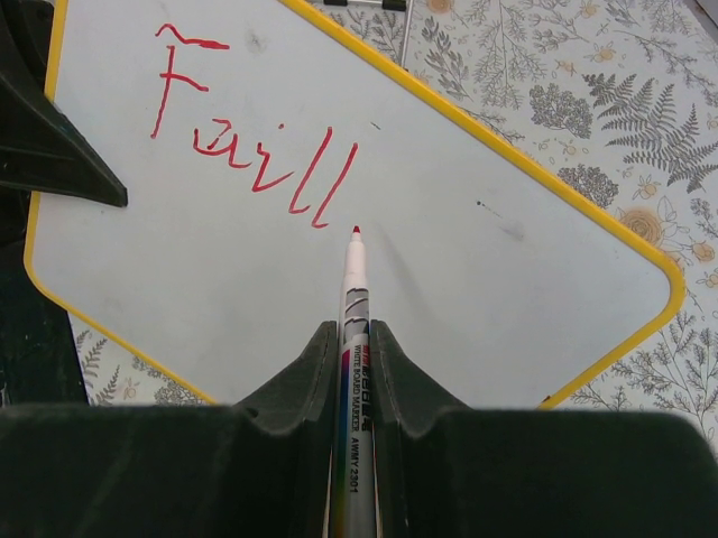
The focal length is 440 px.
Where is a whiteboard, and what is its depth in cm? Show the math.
Position in the image: (509, 286)
Endpoints: (50, 61), (540, 400)
Size in the image = √((540 - 50)² + (400 - 61)²) = 596 px
Physical size ≈ 34.1 cm
Distance from the camera = focal length · physical size / size in the image = 440 · 34.1 / 596 = 25.2 cm
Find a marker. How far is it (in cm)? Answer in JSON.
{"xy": [352, 518], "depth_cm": 9.2}
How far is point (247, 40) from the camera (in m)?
0.216
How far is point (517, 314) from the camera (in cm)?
24.0
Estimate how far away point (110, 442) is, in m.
0.033
